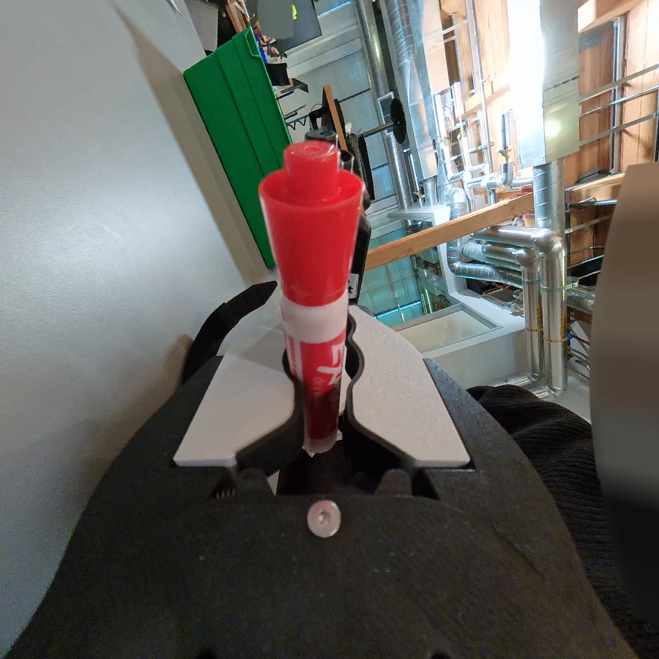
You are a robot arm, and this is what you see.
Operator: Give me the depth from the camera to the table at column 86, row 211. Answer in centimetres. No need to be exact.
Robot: Roughly 14 cm from the viewpoint.
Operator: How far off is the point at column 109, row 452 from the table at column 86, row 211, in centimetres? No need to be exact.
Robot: About 11 cm, straight-line.
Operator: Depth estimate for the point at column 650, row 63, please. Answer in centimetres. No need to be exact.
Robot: That's 205 cm.
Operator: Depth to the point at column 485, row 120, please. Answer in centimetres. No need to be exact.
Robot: About 332 cm.
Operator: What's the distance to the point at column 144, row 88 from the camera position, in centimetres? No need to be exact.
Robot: The point at column 144, row 88 sits about 24 cm away.
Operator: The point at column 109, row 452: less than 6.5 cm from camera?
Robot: no
